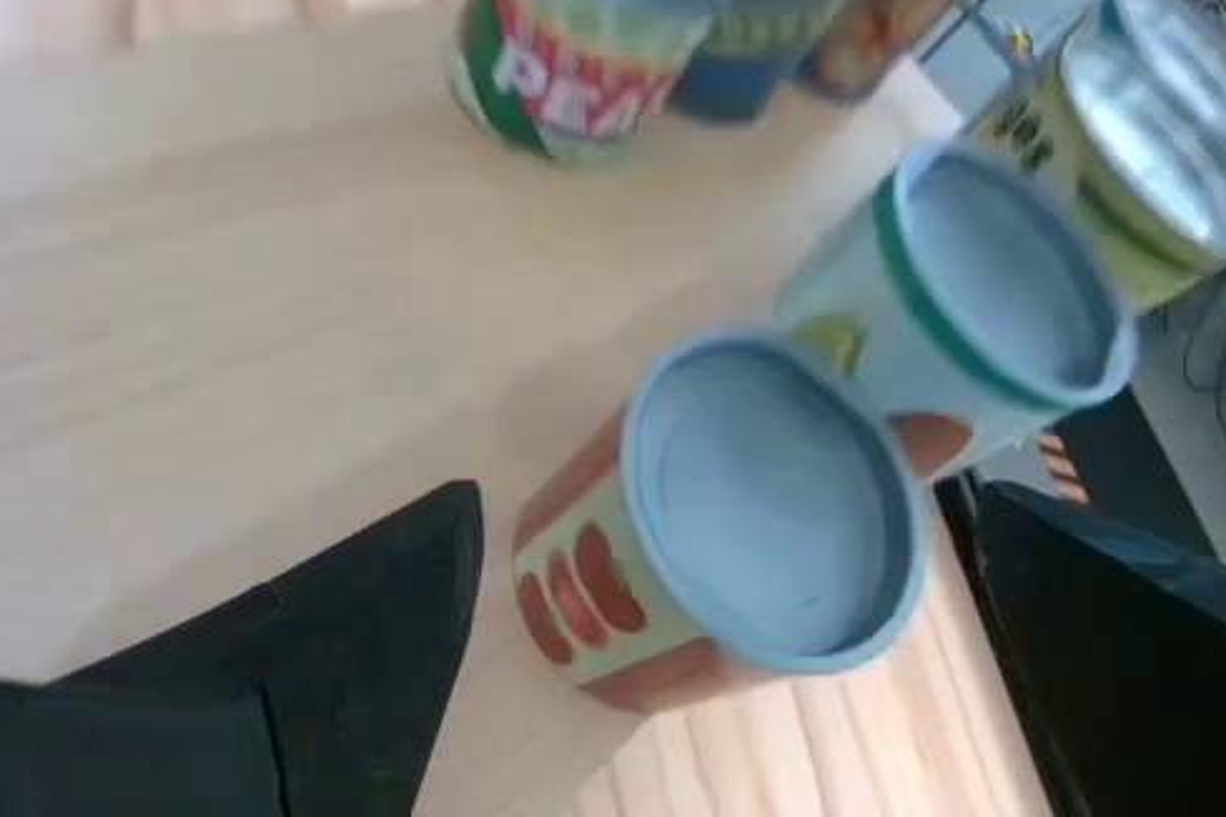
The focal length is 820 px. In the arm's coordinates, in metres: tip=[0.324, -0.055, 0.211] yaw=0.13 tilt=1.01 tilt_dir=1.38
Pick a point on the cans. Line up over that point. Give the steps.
Cans: at (745, 530)
Spot straight below the gripper: (641, 580)
Gap right in the picture ≈ 0.020 m
Gap up in the picture ≈ 0.013 m
Picture right, in the arm's axes = (cos(yaw), sin(yaw)) = (cos(0.13), sin(0.13)) = (0.992, 0.130)
Picture up, in the arm's axes = (-sin(yaw), cos(yaw)) = (-0.130, 0.992)
Move = gap right * picture right + gap up * picture up = 0.020 * (0.992, 0.130) + 0.013 * (-0.130, 0.992) = (0.018, 0.015) m
Target = tip + move = (0.324, -0.055) + (0.018, 0.015) = (0.342, -0.040) m
Distance to move = sqrt(0.018^2 + 0.015^2) = 0.023 m
Lined up to begin with (within 0.02 m)? 0.023 >= 0.02, so no
